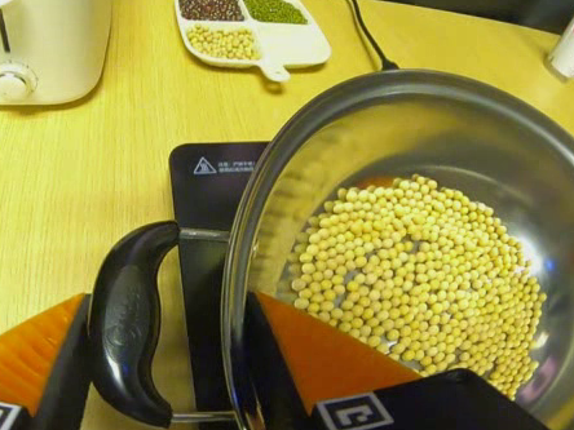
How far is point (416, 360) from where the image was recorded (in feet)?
0.666

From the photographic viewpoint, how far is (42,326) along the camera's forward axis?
11.6 cm

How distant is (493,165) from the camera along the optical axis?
256 millimetres

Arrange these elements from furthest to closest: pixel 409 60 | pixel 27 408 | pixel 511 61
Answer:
pixel 511 61, pixel 409 60, pixel 27 408

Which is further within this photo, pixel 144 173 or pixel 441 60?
pixel 441 60

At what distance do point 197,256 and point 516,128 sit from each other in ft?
0.697

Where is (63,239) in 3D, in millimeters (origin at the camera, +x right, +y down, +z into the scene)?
(-139, 23, 236)

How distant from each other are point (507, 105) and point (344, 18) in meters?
0.311

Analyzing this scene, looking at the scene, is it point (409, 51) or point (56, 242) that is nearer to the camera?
point (56, 242)

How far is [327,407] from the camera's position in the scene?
86mm

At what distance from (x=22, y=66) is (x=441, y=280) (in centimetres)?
31.8

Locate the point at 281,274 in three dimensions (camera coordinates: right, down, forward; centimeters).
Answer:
(-0.2, 3.4, 20.7)

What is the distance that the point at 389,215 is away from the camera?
0.237 meters

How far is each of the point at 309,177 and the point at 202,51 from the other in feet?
0.721

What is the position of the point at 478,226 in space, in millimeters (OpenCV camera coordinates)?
(127, 15, 253)

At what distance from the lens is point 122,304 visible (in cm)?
13.0

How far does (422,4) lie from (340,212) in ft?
1.578

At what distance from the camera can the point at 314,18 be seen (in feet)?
1.433

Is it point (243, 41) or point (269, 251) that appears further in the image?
point (243, 41)

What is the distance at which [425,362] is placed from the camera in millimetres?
203

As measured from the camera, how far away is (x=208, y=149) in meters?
0.248

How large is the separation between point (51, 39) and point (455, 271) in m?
0.309

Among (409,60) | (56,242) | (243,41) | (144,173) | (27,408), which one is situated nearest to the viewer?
(27,408)
